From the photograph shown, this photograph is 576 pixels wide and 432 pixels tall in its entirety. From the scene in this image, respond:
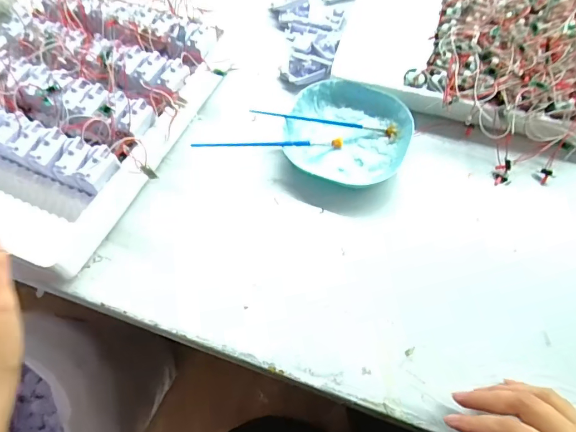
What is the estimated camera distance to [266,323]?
13.90 inches

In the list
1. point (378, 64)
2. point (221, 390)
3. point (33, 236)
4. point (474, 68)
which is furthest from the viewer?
point (221, 390)

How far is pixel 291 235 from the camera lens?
1.289 ft

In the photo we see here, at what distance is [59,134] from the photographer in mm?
373

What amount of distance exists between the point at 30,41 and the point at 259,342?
1.336 ft

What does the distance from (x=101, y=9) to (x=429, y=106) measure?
1.287 feet

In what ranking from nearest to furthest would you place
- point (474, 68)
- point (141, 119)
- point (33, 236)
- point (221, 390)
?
point (33, 236) → point (141, 119) → point (474, 68) → point (221, 390)

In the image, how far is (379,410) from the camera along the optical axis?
0.319m

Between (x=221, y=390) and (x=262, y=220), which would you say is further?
(x=221, y=390)

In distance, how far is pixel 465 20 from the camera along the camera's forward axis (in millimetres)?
496

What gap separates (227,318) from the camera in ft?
1.157

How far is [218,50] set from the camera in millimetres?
470

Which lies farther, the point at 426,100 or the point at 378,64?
the point at 378,64

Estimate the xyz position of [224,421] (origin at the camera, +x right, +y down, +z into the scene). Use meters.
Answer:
(-0.159, 0.509, 0.991)

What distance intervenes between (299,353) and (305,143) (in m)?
0.211

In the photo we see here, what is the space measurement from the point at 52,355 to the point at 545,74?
767 mm

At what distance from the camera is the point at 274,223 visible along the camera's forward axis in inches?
15.72

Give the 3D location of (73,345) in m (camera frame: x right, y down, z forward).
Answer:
(-0.349, 0.211, 0.644)

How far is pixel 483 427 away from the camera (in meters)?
0.275

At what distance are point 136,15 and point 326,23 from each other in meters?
0.240

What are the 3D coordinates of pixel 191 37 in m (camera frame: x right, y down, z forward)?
(-0.109, -0.200, 0.448)

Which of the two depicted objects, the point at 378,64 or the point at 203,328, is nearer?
the point at 203,328

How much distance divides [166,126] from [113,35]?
136mm
